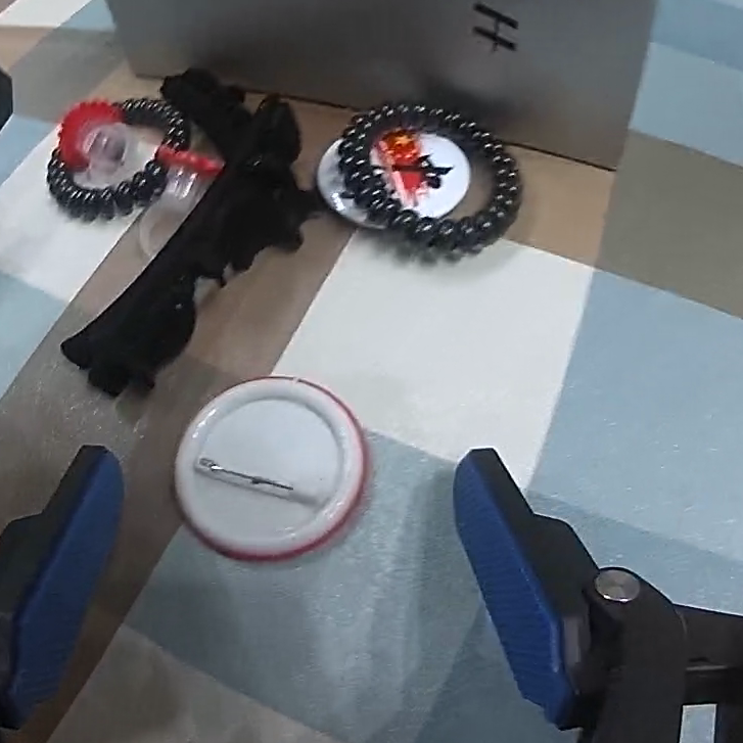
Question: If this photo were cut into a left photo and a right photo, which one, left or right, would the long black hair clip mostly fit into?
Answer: Left.

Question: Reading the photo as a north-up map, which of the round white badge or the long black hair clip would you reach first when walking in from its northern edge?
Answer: The long black hair clip.

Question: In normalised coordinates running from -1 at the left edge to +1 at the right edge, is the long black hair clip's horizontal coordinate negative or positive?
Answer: Negative.

